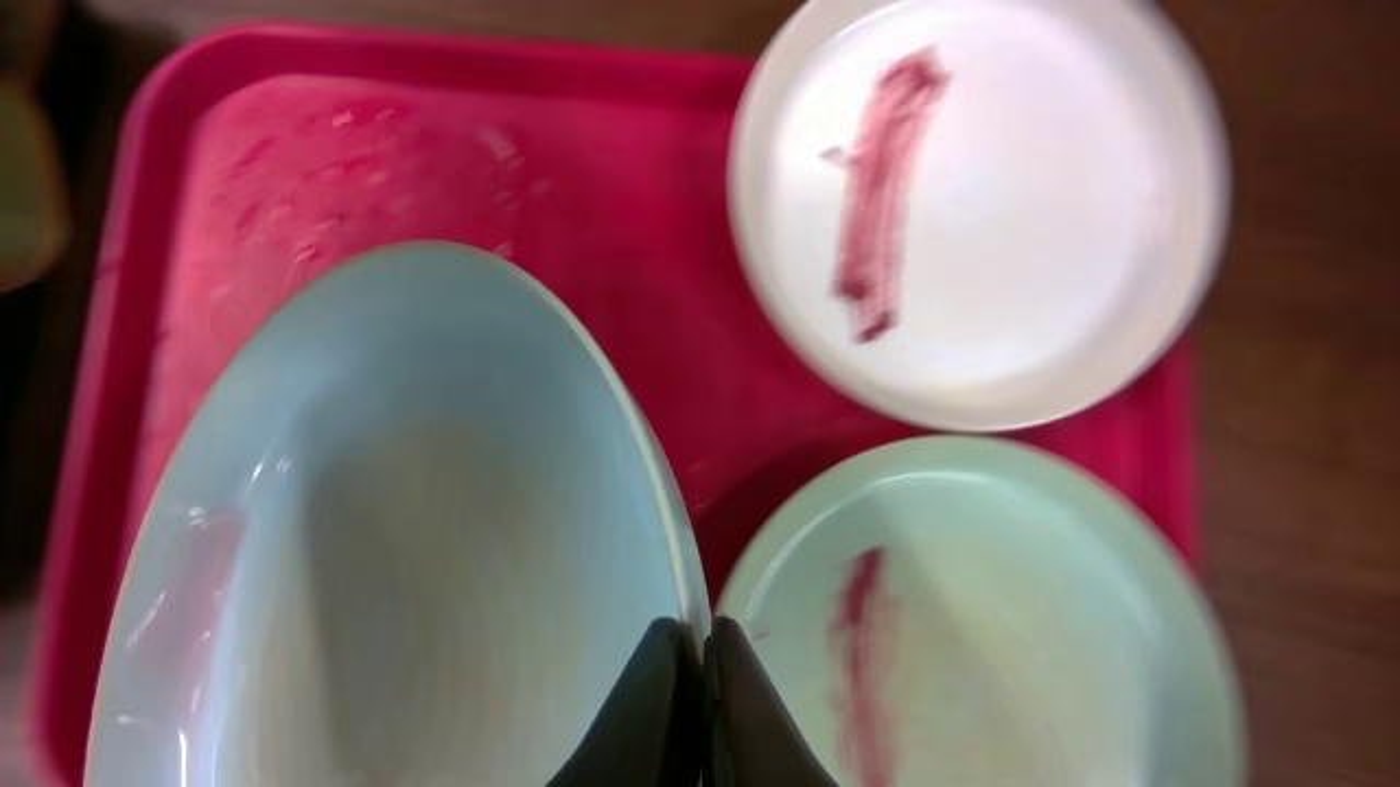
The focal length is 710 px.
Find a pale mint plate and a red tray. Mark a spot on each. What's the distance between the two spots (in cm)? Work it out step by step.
Pale mint plate: pixel (1037, 678), depth ≈ 26.4 cm
Red tray: pixel (322, 143), depth ≈ 28.1 cm
Difference across the image ≈ 34.5 cm
Depth difference = 28.1 - 26.4 = 1.7 cm
Distance = √(difference across the image² + depth difference²) = √(34.5² + 1.7²) = 34.5 cm
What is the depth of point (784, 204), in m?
0.273
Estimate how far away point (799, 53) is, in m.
0.270
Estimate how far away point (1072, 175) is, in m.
0.287
